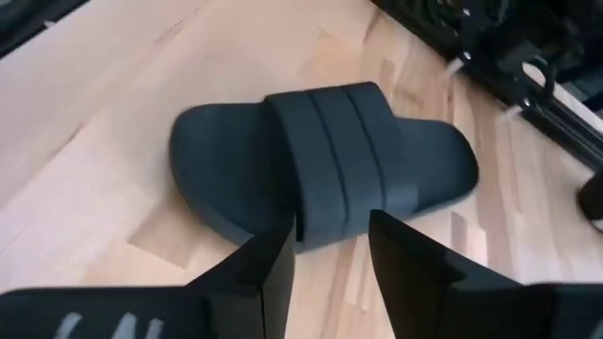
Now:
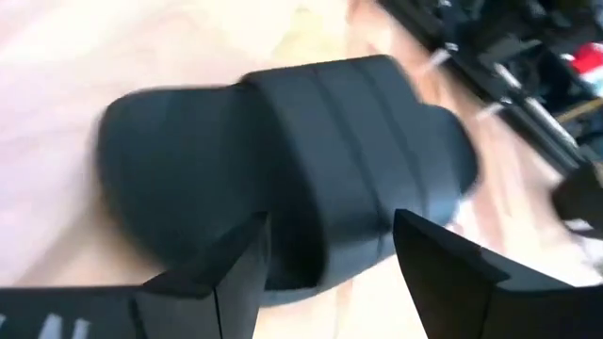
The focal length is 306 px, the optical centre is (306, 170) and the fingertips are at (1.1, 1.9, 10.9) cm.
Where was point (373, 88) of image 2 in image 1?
[356, 111]
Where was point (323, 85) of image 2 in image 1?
[317, 107]
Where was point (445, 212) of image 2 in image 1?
[402, 208]
